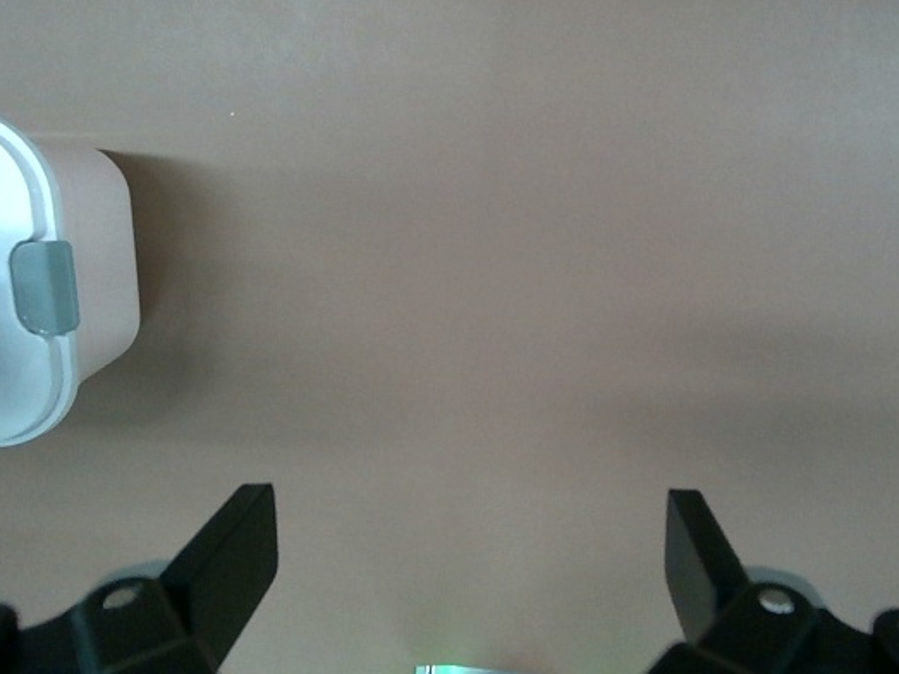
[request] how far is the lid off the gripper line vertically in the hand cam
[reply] 4 mm up
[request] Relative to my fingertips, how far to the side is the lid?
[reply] 318 mm to the left
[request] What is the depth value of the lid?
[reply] 438 mm
